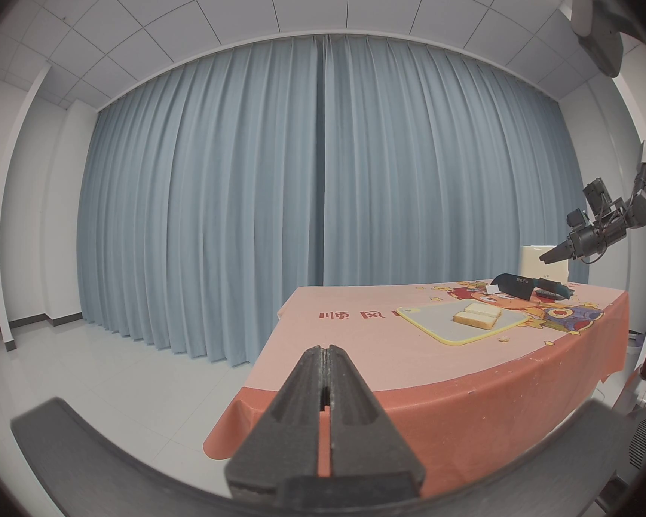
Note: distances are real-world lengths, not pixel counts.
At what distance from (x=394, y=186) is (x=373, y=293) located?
0.86 m

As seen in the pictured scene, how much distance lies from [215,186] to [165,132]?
0.84m

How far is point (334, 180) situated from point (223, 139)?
3.015ft

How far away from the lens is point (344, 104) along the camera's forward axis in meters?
1.18

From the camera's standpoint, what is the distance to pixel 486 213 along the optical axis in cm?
116.4

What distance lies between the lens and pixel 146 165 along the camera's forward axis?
121.4 cm

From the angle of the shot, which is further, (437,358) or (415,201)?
(415,201)

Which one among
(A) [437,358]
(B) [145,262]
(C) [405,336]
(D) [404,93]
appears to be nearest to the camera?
(A) [437,358]

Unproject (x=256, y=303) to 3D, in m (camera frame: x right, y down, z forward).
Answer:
(-0.448, 0.310, 1.262)

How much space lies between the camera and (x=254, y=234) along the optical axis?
1231 mm

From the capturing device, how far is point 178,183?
1.23 metres

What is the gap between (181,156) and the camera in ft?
3.99

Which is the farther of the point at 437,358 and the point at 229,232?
the point at 229,232

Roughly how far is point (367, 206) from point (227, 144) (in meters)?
1.10

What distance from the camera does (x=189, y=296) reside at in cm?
127.9

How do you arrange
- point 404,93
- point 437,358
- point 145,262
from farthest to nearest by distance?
point 145,262
point 404,93
point 437,358

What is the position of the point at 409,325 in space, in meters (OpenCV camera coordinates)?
(0.168, 0.132, 0.354)

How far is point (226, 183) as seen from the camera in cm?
121.6

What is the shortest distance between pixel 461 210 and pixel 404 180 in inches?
18.46

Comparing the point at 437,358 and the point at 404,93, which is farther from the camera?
the point at 404,93

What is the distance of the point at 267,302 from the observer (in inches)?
50.21

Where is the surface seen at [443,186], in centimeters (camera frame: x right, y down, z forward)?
(82.5, -48.7, 115.8)

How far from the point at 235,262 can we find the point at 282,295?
41.1cm
